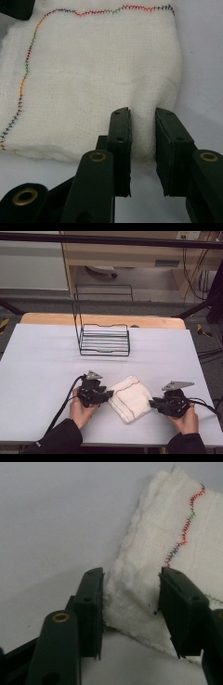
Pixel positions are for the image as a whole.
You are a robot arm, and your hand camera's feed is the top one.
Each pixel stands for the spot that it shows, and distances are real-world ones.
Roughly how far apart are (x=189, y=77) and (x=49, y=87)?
0.293 ft

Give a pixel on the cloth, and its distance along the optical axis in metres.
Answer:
(90, 79), 0.122 metres

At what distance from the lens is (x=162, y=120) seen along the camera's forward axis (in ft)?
0.285

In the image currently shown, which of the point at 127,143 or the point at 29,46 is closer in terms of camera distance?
the point at 127,143

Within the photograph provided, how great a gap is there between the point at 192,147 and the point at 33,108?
93 mm

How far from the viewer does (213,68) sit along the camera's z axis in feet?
0.422

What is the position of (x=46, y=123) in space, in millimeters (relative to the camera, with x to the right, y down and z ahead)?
(-36, 7, 116)

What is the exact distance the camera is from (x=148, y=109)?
0.097 m

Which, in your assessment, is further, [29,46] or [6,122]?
[29,46]

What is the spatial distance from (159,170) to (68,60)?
0.090 m

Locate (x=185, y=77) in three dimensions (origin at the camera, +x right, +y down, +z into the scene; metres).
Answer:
(0.049, -0.022, 0.130)

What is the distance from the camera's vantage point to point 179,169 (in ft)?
0.240

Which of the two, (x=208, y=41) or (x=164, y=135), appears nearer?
(x=164, y=135)

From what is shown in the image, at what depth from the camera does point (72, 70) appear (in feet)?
0.421

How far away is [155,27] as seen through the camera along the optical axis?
126mm

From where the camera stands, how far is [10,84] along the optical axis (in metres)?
0.141

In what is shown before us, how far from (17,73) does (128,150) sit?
0.357 ft

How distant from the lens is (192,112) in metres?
0.120
